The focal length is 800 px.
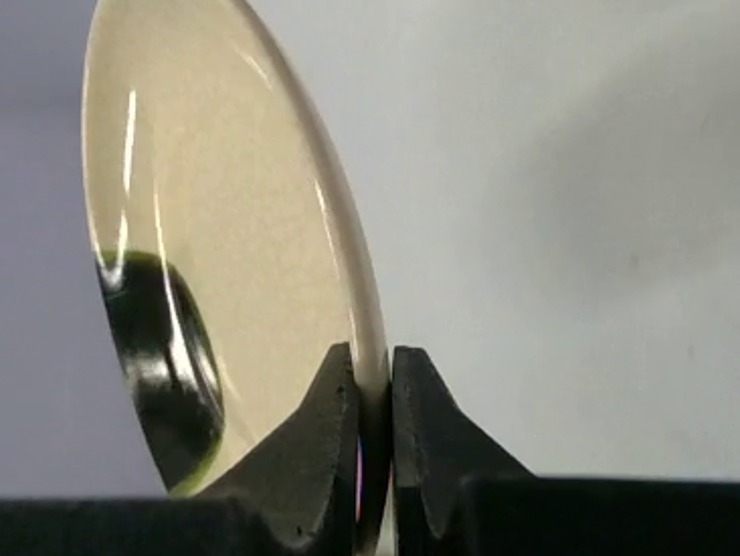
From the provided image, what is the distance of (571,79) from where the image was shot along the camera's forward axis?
31.2 cm

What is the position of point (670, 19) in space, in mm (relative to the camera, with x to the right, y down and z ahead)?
(103, -89, 267)

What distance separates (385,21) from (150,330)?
25.2 centimetres

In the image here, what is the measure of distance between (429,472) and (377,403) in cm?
3.6

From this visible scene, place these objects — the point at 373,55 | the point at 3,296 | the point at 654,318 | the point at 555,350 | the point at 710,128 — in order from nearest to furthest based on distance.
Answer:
the point at 710,128 < the point at 654,318 < the point at 555,350 < the point at 373,55 < the point at 3,296

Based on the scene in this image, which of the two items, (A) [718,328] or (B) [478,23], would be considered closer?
(A) [718,328]

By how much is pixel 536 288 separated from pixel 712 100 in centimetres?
11.6

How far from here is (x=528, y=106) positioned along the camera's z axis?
1.101 ft

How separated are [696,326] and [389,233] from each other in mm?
205

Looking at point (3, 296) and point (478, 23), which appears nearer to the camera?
point (478, 23)

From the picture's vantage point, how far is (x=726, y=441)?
27.2cm

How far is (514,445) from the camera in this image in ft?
1.228

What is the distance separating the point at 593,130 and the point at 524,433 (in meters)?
0.144

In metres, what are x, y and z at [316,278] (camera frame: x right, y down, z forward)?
(-0.011, 0.000, 0.171)

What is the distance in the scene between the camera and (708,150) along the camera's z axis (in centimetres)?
26.2

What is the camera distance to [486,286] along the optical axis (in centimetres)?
37.9

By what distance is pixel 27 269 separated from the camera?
0.851 meters

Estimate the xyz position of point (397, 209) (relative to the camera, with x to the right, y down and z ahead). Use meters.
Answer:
(0.015, -0.038, 0.438)

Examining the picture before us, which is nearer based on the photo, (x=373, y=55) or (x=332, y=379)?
(x=332, y=379)

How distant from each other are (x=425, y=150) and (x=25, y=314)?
59.0 cm

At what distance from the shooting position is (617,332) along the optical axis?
30.9cm

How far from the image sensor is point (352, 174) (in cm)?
47.8

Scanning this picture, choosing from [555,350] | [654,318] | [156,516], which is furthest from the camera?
[555,350]
